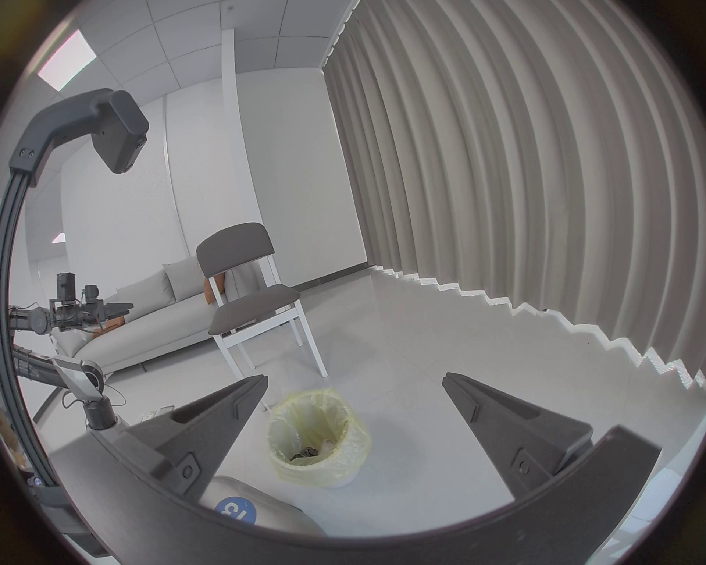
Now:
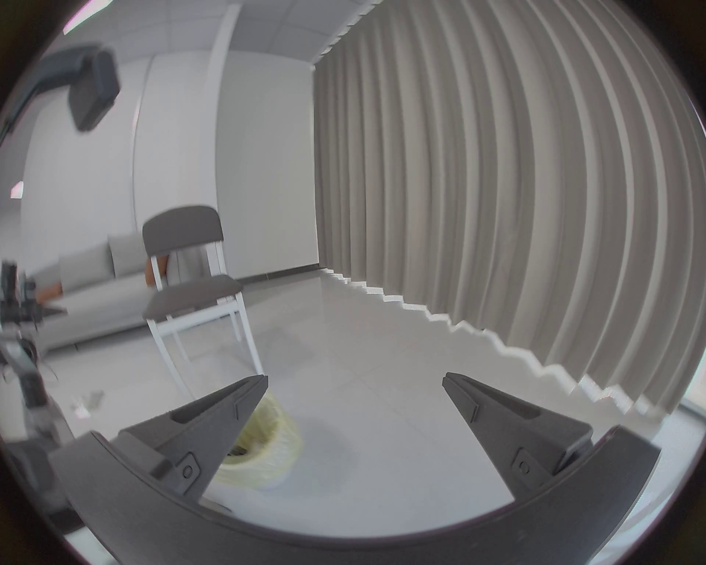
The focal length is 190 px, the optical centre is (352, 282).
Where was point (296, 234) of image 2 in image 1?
[341, 236]
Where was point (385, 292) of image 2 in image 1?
[439, 282]
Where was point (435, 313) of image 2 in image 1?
[494, 297]
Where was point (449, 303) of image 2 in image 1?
[508, 286]
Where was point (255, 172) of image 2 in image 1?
[291, 184]
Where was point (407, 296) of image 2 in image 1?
[463, 283]
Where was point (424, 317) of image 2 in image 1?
[483, 303]
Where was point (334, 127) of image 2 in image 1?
[357, 124]
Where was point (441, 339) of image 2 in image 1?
[504, 324]
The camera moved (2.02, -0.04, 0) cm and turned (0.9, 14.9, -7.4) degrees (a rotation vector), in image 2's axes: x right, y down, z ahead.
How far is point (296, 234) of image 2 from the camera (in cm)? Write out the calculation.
In image 1: (341, 236)
Lens distortion: small
Without the rotation = (341, 236) rotated by (-0.9, -14.9, 7.4) degrees = (296, 233)
Parallax in y = 233 - 234 = -1 px, too small to triangulate
Depth by eye ≈ 225.3 cm
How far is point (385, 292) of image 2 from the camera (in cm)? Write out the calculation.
In image 1: (439, 282)
Lens distortion: small
Without the rotation = (439, 282) rotated by (-0.9, -14.9, 7.4) degrees = (384, 292)
Parallax in x = 384 - 385 = -1 px, too small to triangulate
Depth by eye ≈ 159.6 cm
